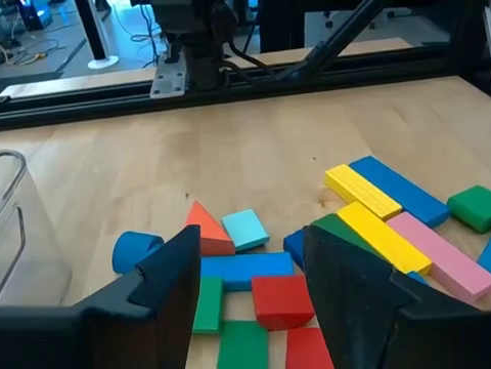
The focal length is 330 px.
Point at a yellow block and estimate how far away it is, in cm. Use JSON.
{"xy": [393, 246], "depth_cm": 24.0}
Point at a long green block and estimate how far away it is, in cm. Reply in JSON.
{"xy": [244, 336], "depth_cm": 20.8}
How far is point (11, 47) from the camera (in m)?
3.857
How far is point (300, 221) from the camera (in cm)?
28.9
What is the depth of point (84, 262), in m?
0.281
